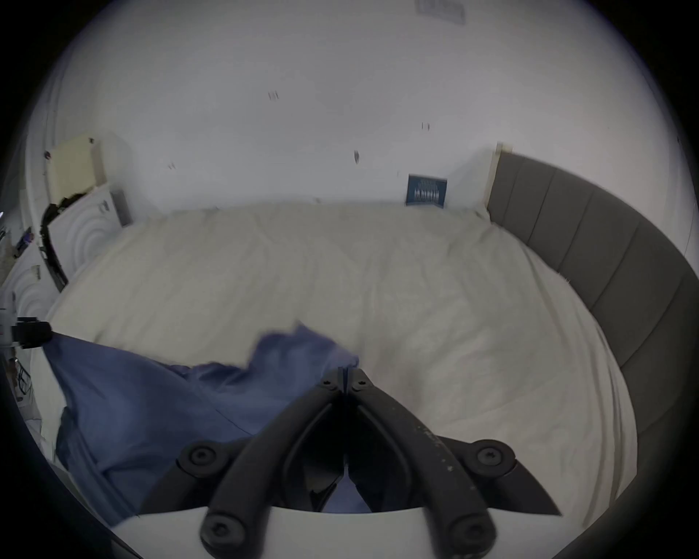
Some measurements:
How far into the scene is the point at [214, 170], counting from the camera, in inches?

29.9 inches

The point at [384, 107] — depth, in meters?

0.608 meters

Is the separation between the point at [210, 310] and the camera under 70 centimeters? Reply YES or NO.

YES

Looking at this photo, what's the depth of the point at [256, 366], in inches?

9.2 inches

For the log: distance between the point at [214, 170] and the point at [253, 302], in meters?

0.856 meters

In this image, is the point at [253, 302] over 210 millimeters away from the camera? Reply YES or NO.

YES

